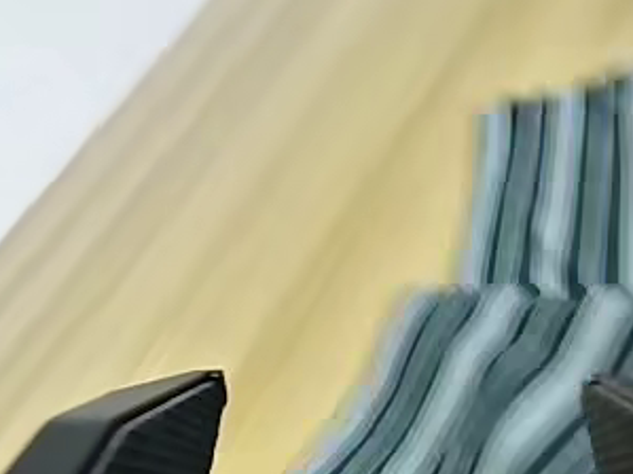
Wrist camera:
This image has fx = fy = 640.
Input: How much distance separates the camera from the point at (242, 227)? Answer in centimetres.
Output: 42.8 cm
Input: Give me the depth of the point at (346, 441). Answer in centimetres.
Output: 24.4 cm
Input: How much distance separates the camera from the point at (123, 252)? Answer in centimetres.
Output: 52.1 cm
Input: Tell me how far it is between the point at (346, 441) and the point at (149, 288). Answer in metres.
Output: 0.247 m
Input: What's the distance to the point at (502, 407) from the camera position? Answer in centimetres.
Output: 21.0 cm
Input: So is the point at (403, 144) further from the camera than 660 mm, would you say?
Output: no
